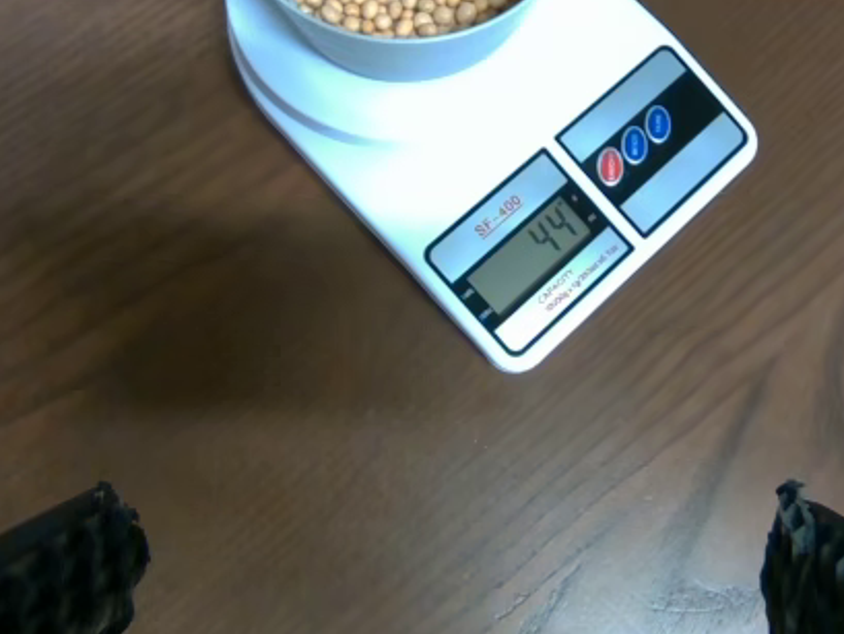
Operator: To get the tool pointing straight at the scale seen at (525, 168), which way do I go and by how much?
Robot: 27 mm right and 1 mm up in the end effector's frame.
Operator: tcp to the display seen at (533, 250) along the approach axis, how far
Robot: The display seen at (533, 250): 177 mm.
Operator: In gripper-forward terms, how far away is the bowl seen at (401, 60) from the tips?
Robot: 173 mm.
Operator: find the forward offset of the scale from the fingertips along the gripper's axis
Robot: 195 mm ahead.
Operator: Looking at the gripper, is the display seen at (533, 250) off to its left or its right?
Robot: Easy: right.
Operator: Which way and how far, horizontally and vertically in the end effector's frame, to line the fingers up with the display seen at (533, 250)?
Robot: To center the display seen at (533, 250) on the tool axis, the gripper moves 30 mm right and 28 mm down.
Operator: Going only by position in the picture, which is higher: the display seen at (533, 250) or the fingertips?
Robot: The display seen at (533, 250) is higher in the picture.
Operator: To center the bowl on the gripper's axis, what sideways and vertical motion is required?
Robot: Just 19 mm left and 44 mm up.
